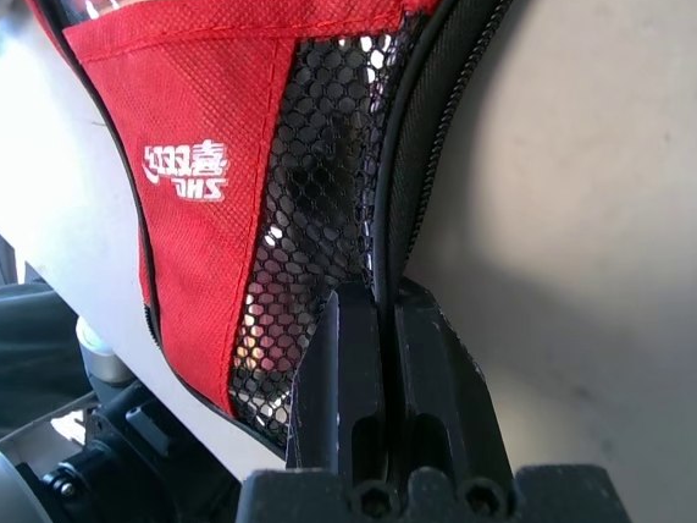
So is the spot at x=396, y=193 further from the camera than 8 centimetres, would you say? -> yes
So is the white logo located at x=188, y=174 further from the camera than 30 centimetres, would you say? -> no
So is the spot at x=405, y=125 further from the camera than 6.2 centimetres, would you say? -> yes
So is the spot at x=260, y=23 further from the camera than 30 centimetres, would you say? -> no
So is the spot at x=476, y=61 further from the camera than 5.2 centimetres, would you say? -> yes
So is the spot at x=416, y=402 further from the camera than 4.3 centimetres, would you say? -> yes
